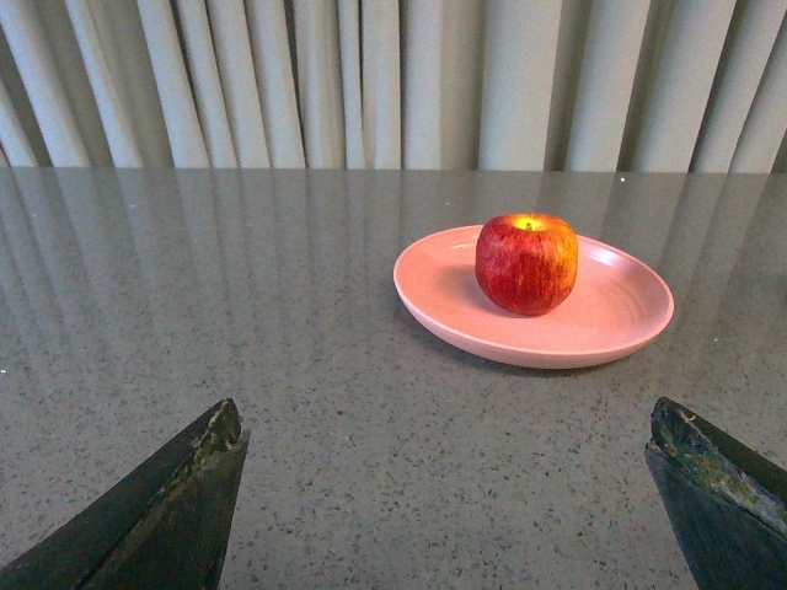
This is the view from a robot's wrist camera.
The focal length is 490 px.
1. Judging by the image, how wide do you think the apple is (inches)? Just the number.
2.7
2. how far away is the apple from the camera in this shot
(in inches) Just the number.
12.4
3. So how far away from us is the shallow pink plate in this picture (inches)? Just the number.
13.9
